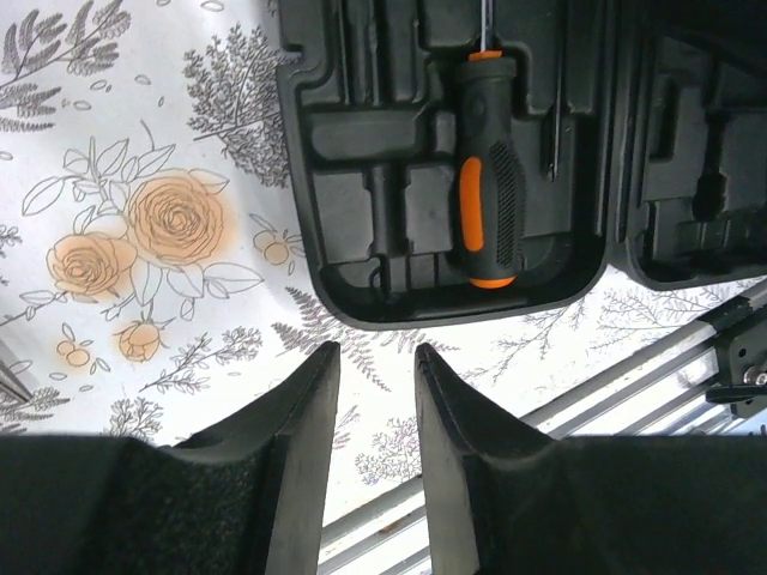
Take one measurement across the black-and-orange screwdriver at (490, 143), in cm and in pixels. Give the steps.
Physical span ~ 2.3 cm
Edges: (458, 145), (512, 143)
Span in the image = sqrt((512 - 458)**2 + (145 - 143)**2) = 54 px
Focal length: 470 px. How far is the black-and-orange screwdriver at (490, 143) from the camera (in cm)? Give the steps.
Distance = focal length * physical span / span in the image = 470 * 2.3 / 54 = 20.0 cm
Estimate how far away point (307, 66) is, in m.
0.17
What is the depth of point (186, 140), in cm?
19.1
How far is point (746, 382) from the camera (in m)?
0.30
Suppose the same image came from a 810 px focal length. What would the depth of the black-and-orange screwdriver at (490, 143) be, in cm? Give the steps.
Distance = focal length * physical span / span in the image = 810 * 2.3 / 54 = 34.5 cm
